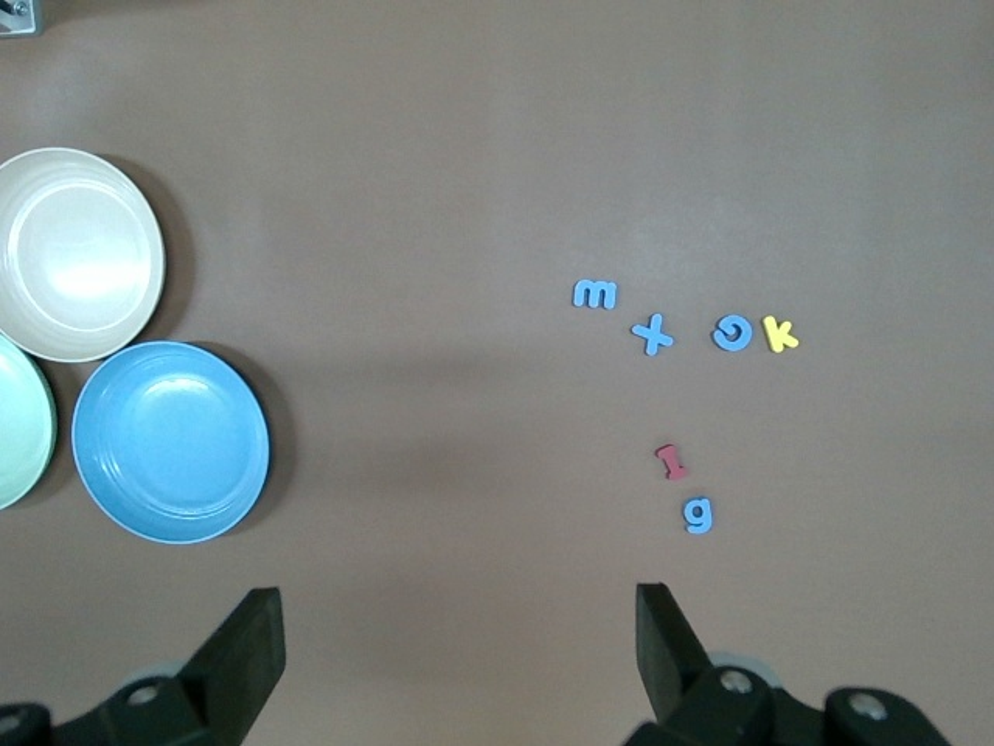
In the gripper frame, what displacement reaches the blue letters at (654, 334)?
Right 15.3 cm, then up 5.2 cm, then forward 38.5 cm.

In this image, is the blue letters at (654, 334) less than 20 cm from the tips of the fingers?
No.

